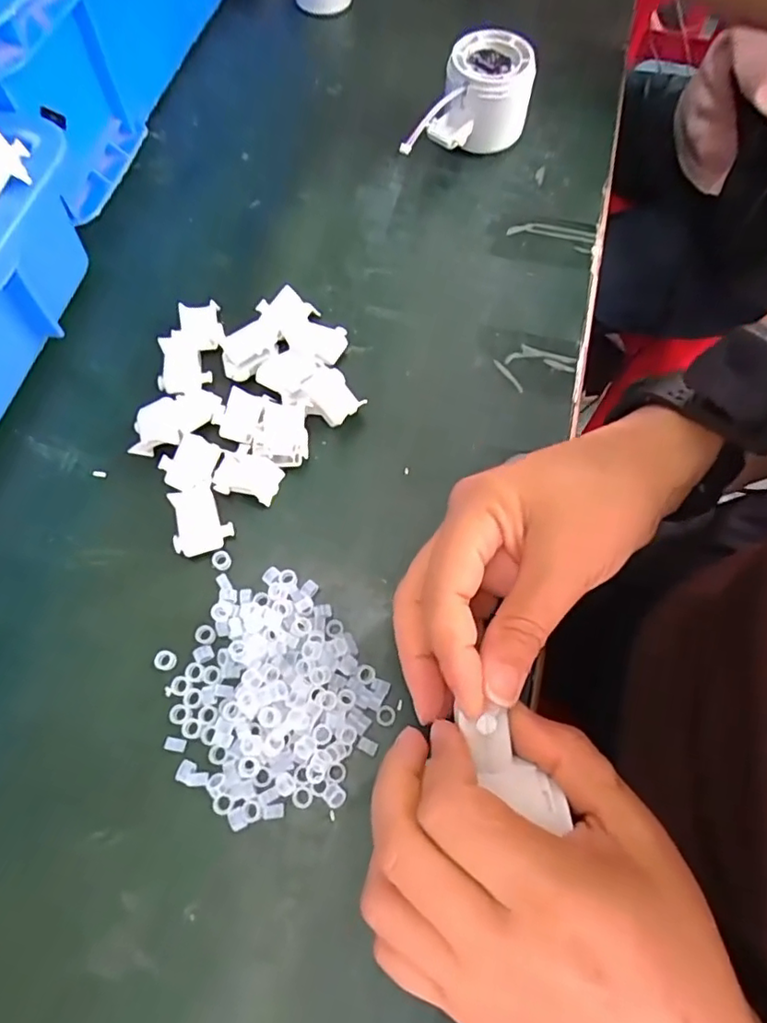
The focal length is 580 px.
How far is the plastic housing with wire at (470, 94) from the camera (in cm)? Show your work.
Opposite edges: (400, 152), (530, 45)
Real span ≈ 11.7 cm
Span in pixels = sqrt((530 - 400)^2 + (152 - 45)^2) = 168 px
Depth = focal length * real span / span in pixels = 580 * 11.7 / 168 = 40.4 cm
